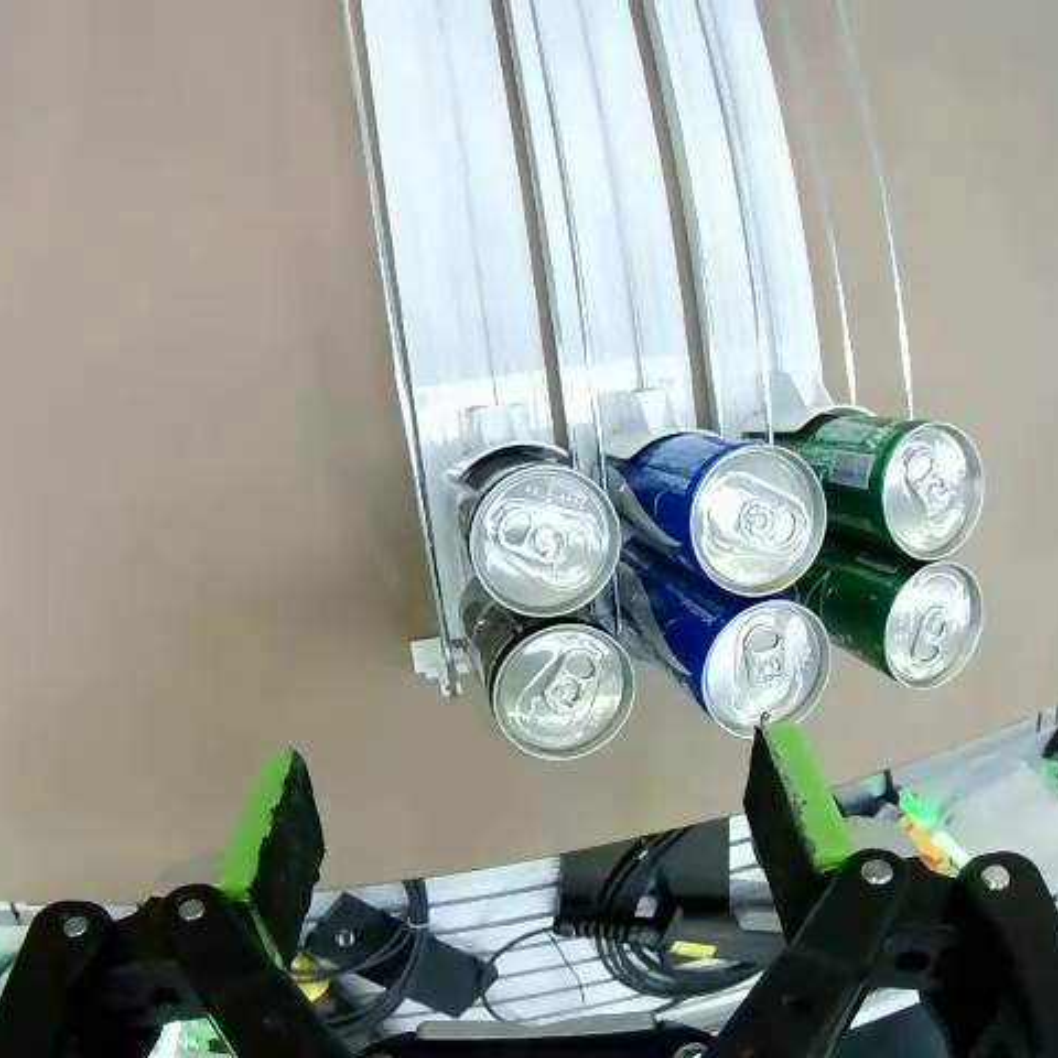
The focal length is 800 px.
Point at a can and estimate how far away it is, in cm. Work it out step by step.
Pixel: (732, 508)
Edge pixels: (699, 574), (728, 441)
Apparent span = sqrt((728 - 699)^2 + (574 - 441)^2) = 136 px
Real span: about 4.6 cm
Distance from the camera = focal length * real span / apparent span = 800 * 4.6 / 136 = 27.1 cm
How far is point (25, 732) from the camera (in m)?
0.387
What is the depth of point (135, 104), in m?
0.336
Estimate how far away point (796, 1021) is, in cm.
7.5
